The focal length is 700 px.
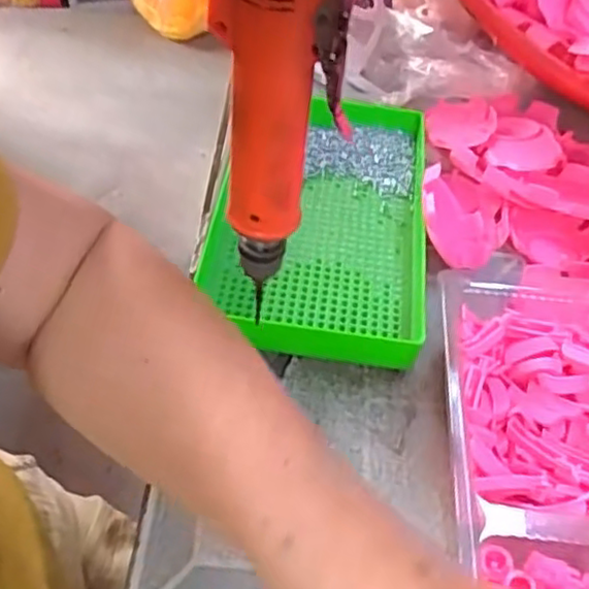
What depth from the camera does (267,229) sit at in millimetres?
319

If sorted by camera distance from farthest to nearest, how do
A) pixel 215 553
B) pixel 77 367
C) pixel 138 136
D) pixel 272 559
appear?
pixel 138 136
pixel 215 553
pixel 77 367
pixel 272 559

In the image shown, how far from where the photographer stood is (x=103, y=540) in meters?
0.478

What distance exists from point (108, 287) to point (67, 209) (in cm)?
4.9

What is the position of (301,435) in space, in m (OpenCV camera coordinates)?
(0.003, 0.054, 0.272)

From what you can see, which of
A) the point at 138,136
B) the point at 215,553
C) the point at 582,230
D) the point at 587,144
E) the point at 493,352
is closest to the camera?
the point at 215,553

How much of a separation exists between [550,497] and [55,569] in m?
0.273

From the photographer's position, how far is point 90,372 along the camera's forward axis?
32.5 centimetres

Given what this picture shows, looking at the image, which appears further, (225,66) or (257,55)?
(225,66)

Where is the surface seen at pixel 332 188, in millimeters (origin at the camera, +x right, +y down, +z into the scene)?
(30, -85, 550)

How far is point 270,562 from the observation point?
0.237 meters

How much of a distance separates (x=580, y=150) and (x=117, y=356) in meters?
0.469

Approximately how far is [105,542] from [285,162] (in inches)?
12.51

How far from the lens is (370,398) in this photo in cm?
43.9

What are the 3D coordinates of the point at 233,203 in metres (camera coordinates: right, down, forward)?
(-0.028, -0.042, 0.316)

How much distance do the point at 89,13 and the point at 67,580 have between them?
6.596 ft

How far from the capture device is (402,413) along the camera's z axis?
43.4cm

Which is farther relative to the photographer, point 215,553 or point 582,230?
point 582,230

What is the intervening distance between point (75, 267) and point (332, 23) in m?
0.168

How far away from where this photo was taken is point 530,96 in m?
0.626

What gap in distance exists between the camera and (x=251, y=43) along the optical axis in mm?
251

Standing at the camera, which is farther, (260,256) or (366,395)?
(366,395)

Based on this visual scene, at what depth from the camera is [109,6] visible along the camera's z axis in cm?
205.7
